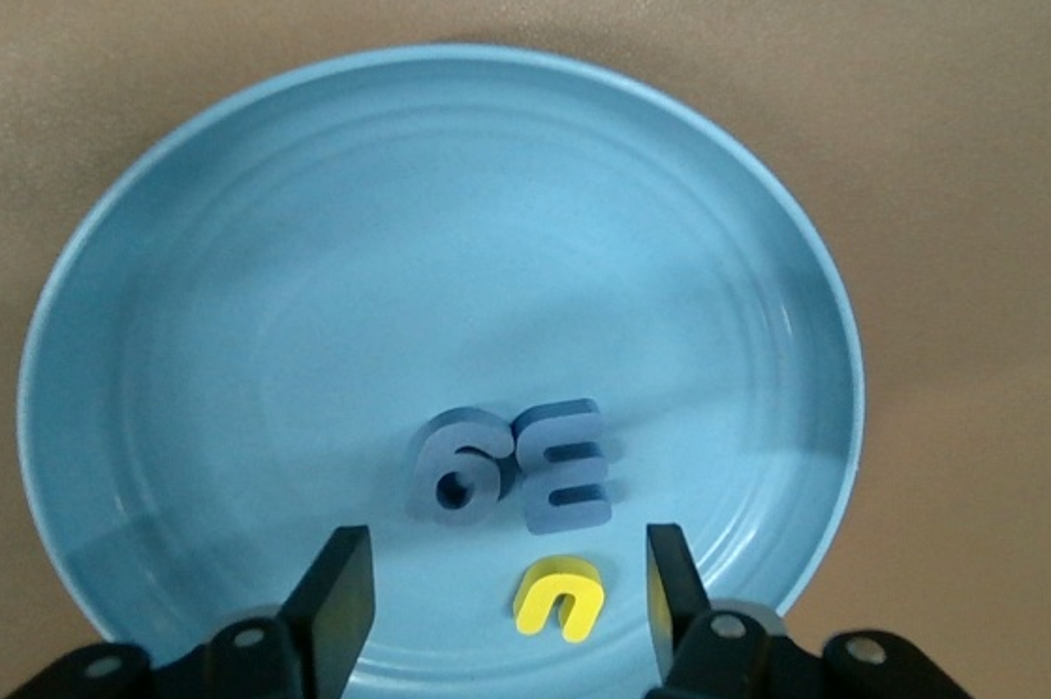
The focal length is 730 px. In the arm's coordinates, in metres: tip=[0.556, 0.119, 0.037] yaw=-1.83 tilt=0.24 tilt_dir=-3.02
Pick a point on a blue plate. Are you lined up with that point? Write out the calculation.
Blue plate: at (388, 239)
Spot straight below the gripper: (504, 474)
Offset right in the picture: about -0.026 m
Offset up in the picture: about 0.064 m
Picture right, in the arm's axes = (cos(yaw), sin(yaw)) = (cos(-1.83), sin(-1.83)) = (-0.256, -0.967)
Picture up, in the arm's axes = (-sin(yaw), cos(yaw)) = (0.967, -0.256)
Move = offset right * picture right + offset up * picture up = -0.026 * (-0.256, -0.967) + 0.064 * (0.967, -0.256) = (0.069, 0.009) m
Goal = tip + move = (0.556, 0.119) + (0.069, 0.009) = (0.625, 0.128) m
Length of the move = sqrt(0.069^2 + 0.009^2) = 0.070 m
Lined up (within 0.02 m)? 0.070 >= 0.02, so no
